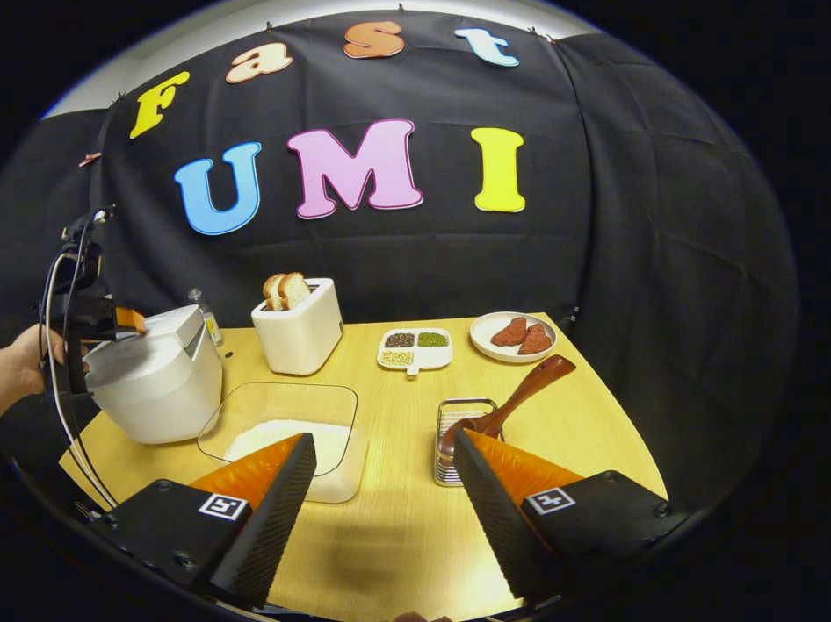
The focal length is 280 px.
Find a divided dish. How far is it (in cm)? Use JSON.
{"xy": [415, 348], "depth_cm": 60.9}
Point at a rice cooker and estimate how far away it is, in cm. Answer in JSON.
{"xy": [155, 381], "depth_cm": 33.2}
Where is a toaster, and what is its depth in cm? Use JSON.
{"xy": [299, 328], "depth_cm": 53.8}
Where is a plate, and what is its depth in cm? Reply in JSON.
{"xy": [487, 331], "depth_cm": 63.9}
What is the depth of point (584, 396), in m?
0.374
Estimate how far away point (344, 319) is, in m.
0.884
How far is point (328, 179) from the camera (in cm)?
69.9
